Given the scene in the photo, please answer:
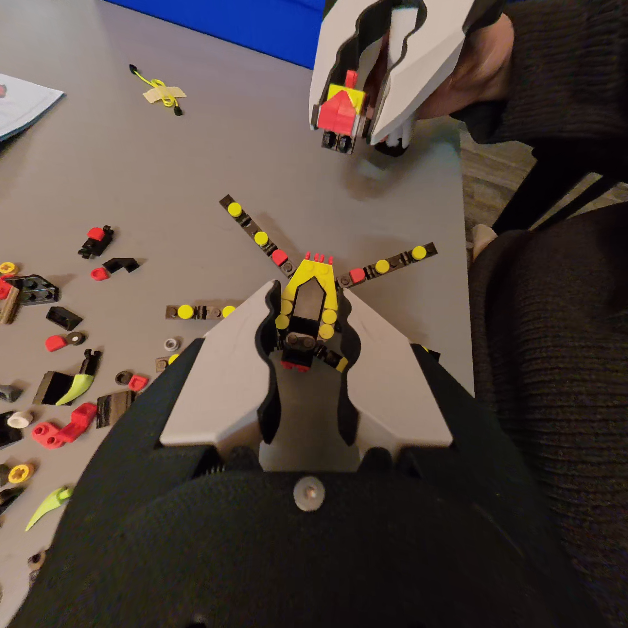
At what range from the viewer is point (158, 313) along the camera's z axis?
0.168 m

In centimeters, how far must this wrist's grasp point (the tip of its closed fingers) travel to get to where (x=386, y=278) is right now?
8.5

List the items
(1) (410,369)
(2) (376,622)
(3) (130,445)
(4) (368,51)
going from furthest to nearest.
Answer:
(4) (368,51), (1) (410,369), (3) (130,445), (2) (376,622)

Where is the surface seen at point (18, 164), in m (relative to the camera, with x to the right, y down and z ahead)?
(-0.215, -0.109, 0.191)

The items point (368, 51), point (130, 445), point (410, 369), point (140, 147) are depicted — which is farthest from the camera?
point (140, 147)

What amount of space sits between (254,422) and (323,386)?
4.14 inches

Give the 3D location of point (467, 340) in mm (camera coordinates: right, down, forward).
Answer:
(118, 20, 202)

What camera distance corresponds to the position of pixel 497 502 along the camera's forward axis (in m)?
0.053

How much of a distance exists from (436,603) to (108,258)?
222 millimetres

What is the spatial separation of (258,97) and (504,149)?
205.1 centimetres

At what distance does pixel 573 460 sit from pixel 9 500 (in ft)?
0.884

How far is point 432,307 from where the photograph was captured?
209 mm

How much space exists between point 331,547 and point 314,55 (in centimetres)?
42.0

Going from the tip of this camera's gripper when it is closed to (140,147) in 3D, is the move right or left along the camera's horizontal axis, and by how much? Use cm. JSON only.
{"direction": "left", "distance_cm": 14.4}

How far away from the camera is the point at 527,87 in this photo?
0.216m

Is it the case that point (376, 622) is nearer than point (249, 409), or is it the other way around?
point (376, 622)

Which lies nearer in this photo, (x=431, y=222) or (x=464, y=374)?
(x=464, y=374)

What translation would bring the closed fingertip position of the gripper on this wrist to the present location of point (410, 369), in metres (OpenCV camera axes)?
(0.030, 0.032, -0.070)

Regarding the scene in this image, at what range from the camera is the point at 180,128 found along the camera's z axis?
236 millimetres

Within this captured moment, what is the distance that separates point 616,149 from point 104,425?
44.8 cm

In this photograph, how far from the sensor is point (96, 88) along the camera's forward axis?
0.236 metres

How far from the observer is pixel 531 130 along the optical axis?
0.235 meters

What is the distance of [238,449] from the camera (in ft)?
0.199

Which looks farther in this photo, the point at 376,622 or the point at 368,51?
the point at 368,51

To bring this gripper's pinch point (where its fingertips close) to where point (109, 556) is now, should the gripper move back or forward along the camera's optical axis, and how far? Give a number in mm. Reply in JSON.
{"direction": "back", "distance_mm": 110}

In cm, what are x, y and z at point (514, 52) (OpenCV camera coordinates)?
(15.6, -20.4, 20.5)

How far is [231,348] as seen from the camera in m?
0.090
